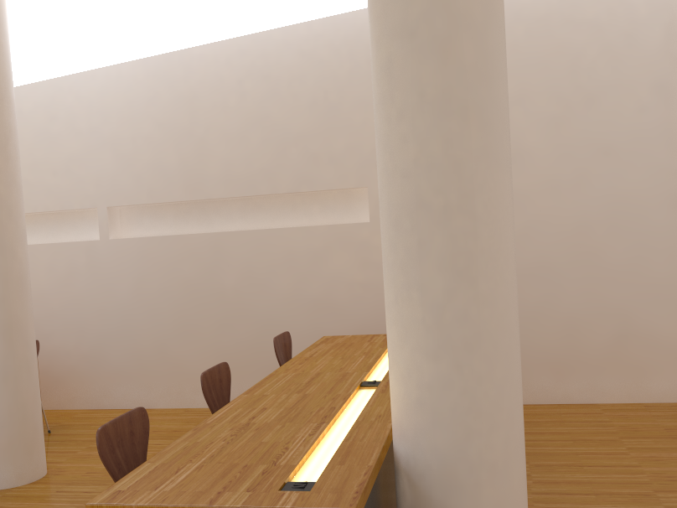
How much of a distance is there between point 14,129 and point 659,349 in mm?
4400

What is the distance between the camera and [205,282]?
5786mm

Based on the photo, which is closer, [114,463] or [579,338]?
[114,463]

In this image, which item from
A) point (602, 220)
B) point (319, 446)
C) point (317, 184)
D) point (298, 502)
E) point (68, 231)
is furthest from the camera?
point (68, 231)

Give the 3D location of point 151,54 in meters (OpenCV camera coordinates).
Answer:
(-1.49, -1.59, 5.92)

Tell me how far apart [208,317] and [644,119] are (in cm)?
347

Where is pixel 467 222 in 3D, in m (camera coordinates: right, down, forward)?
(0.38, -0.09, 2.22)

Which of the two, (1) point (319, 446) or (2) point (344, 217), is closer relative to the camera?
(1) point (319, 446)

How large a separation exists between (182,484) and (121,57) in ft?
15.2

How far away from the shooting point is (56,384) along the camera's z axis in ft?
19.9

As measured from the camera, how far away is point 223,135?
18.7ft

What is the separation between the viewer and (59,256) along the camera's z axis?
6.02 meters

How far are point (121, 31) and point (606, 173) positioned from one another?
12.7ft

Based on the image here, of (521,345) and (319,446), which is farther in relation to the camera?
(521,345)

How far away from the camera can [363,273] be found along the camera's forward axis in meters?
5.55

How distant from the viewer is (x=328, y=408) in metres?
2.98

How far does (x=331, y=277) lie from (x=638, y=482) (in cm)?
264

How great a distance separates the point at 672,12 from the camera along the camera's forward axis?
16.7 ft

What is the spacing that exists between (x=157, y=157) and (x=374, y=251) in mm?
1874

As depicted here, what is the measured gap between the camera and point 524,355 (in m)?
5.35

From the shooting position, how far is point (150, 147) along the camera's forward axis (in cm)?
583

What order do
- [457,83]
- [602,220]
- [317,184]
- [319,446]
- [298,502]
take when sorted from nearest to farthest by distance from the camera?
1. [298,502]
2. [457,83]
3. [319,446]
4. [602,220]
5. [317,184]

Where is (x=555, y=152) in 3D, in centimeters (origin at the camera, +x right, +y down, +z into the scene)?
(151, -71, 526)
